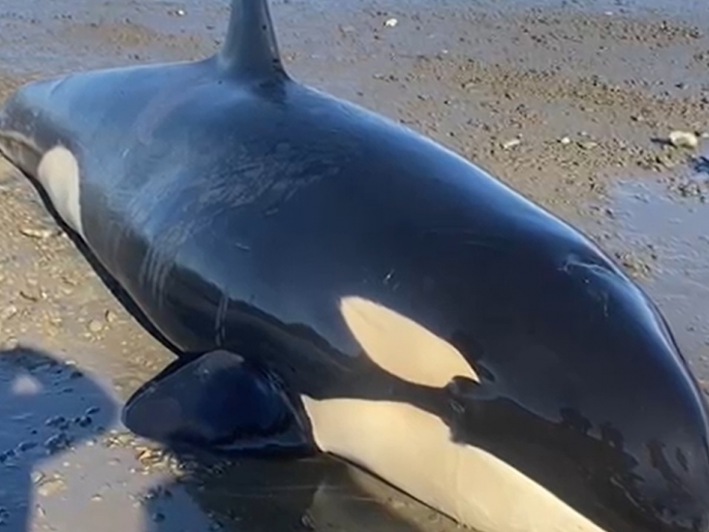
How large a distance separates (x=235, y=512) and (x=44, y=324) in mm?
2015

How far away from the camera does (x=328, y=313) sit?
4.71 meters

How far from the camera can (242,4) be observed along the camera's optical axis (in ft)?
21.4

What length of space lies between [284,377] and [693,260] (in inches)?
131

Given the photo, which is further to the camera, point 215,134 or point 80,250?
point 80,250

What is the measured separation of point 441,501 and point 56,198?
12.7ft

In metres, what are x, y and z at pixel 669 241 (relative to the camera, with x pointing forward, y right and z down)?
(7.43, 2.03, -0.16)

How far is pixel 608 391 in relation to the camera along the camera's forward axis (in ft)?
12.8

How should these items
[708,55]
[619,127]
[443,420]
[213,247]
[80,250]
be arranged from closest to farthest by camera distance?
[443,420], [213,247], [80,250], [619,127], [708,55]

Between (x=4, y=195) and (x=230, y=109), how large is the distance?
2.62 metres

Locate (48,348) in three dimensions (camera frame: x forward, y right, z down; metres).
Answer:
(5.86, -1.57, 0.42)

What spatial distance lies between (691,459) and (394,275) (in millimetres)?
1342

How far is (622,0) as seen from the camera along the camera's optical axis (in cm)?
1623

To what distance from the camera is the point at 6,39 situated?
12.6 meters

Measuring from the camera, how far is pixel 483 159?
898cm

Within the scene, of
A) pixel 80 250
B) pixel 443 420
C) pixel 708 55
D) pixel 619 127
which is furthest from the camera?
pixel 708 55

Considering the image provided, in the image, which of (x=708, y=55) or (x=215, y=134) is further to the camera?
(x=708, y=55)

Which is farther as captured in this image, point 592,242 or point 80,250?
point 80,250

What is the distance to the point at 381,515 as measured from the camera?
464 cm

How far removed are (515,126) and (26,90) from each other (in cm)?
414

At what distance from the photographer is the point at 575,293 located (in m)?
4.20

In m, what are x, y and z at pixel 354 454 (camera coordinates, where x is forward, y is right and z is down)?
(4.71, 0.00, 0.78)

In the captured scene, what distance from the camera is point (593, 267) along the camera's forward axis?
14.3 feet
